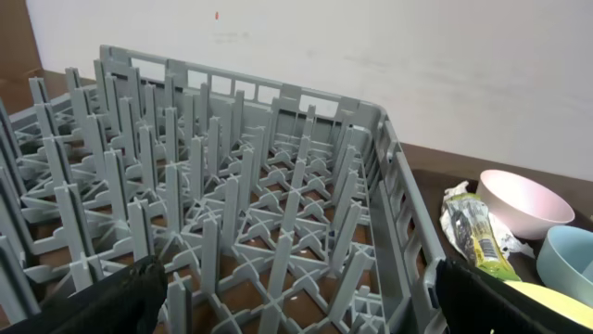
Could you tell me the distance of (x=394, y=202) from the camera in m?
0.316

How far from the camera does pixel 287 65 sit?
0.569 metres

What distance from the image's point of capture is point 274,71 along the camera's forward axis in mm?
576

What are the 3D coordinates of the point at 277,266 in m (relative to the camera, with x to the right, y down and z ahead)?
(-0.017, 0.078, 0.238)

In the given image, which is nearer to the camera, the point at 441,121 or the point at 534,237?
the point at 534,237

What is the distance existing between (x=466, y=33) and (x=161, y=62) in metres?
0.516

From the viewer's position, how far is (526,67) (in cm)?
53.4

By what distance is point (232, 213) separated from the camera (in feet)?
0.890

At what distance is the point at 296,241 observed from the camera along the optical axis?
0.322 metres

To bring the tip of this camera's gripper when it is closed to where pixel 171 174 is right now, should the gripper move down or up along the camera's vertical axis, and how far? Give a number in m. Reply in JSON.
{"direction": "up", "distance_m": 0.027}

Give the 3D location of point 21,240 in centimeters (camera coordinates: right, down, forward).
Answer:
(-21.9, 5.8, 23.6)

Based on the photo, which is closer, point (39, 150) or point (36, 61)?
point (39, 150)

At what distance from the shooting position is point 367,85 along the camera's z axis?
1.885ft

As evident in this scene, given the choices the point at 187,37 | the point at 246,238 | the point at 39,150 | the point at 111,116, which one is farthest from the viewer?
the point at 187,37

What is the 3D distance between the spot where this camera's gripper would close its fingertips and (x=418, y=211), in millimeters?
187

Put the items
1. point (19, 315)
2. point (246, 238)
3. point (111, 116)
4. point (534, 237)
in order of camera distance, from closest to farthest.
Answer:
point (19, 315) → point (246, 238) → point (534, 237) → point (111, 116)

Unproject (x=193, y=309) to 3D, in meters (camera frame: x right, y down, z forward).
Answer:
(-0.085, 0.114, 0.240)

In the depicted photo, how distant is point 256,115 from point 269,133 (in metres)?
0.062

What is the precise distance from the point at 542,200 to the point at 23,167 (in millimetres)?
666

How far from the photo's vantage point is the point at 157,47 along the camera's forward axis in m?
0.571

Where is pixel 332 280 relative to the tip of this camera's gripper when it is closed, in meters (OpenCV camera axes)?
(0.033, 0.075, 0.195)

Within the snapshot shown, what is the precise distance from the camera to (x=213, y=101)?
44.8 cm

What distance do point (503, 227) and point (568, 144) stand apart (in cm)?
36.8

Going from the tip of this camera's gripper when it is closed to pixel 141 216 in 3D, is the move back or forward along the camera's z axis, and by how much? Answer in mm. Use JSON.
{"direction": "forward", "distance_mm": 132}

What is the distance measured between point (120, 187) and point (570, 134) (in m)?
0.771

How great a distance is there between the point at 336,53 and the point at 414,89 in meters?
0.164

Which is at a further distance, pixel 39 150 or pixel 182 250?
pixel 39 150
